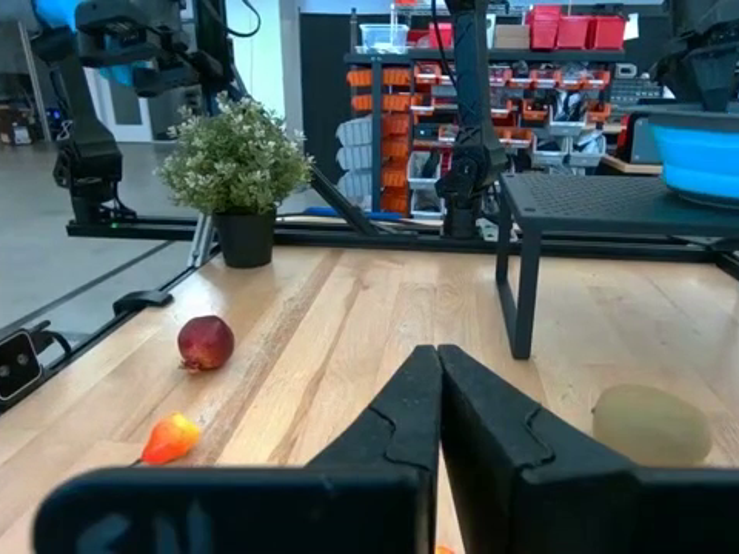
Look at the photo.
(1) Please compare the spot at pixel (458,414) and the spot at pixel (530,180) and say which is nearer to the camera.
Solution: The spot at pixel (458,414).
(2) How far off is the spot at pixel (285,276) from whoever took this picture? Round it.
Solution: 66 cm.
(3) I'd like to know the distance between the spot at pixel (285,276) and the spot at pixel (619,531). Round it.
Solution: 64 cm.
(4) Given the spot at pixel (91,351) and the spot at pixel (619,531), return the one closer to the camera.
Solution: The spot at pixel (619,531).
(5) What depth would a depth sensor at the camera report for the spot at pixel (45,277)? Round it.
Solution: 293 cm.
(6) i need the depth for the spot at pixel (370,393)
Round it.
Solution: 41 cm.
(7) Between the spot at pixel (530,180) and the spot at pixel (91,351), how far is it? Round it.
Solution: 48 cm.
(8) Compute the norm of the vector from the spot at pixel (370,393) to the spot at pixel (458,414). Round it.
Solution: 33 cm.
